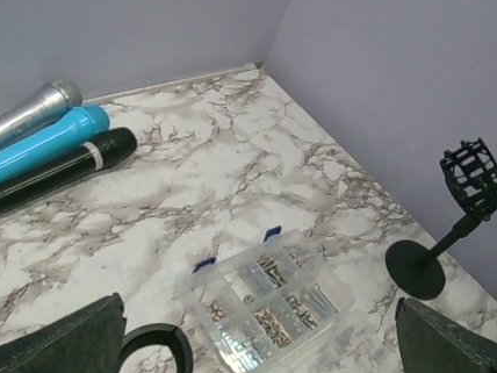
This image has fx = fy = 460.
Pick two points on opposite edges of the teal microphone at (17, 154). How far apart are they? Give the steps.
Physical size ~ 3.5 cm
Edge pixels: (12, 144), (26, 169)
Apparent size = sqrt((26 - 12)**2 + (169 - 144)**2) = 29 px
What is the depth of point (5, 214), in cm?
51.6
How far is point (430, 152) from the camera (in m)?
0.811
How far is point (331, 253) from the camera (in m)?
0.695
